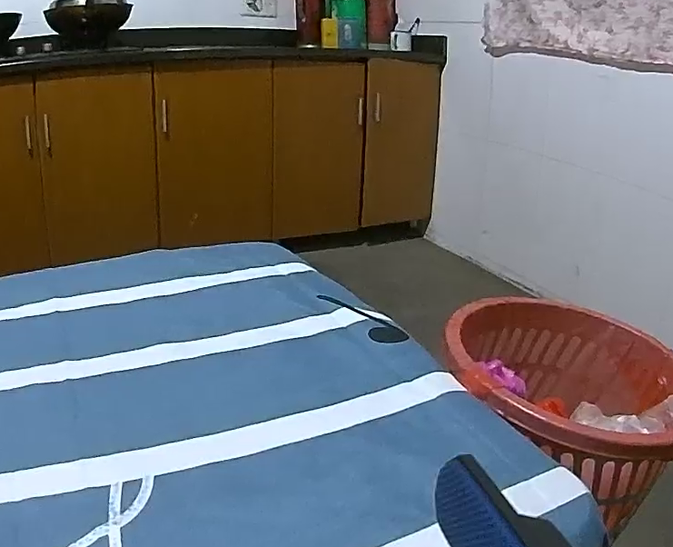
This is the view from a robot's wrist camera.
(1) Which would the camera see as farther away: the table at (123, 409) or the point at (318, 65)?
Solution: The point at (318, 65)
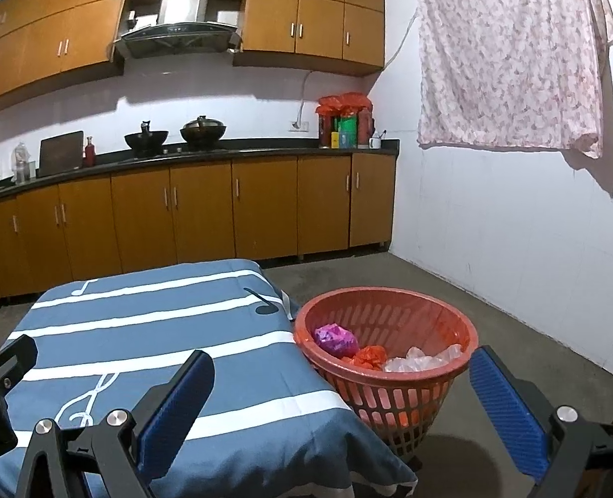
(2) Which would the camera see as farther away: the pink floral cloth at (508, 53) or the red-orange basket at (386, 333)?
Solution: The pink floral cloth
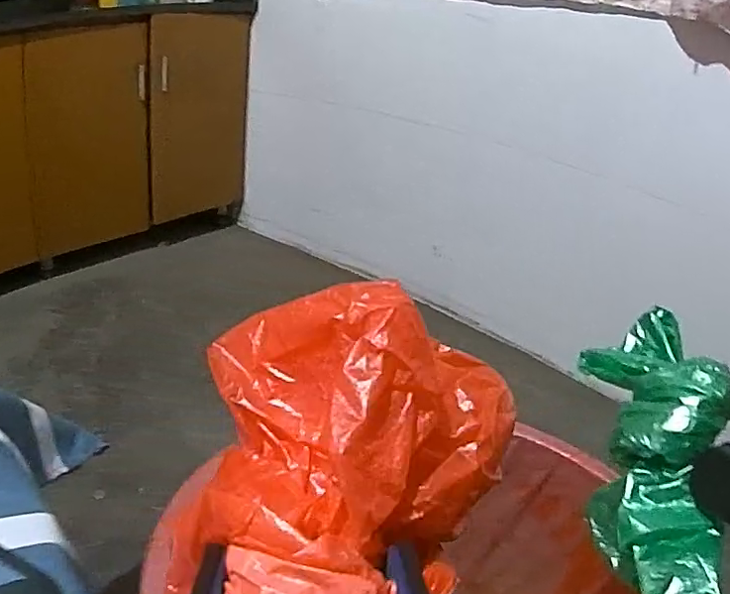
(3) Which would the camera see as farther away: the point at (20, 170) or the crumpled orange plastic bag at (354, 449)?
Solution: The point at (20, 170)
